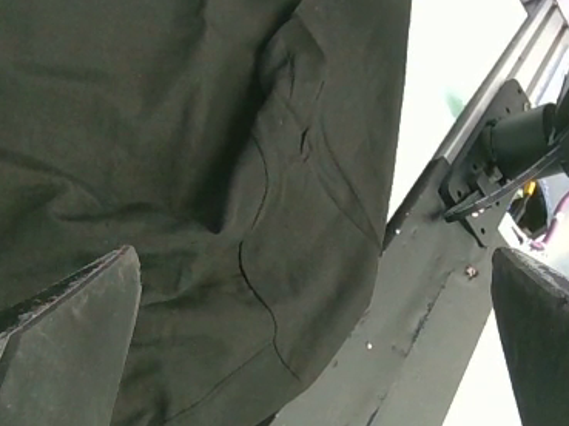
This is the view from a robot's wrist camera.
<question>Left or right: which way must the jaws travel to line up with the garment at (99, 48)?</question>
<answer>left</answer>
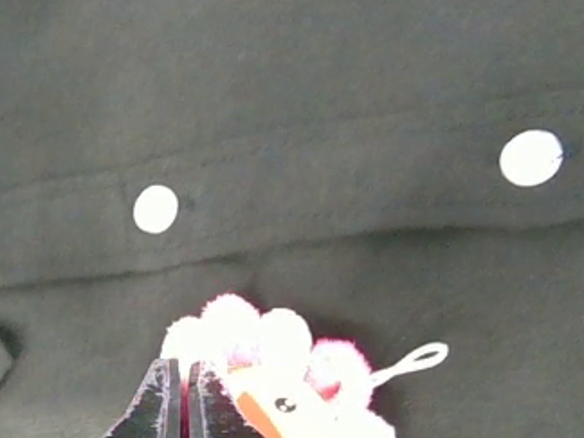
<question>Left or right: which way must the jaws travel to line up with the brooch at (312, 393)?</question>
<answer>right</answer>
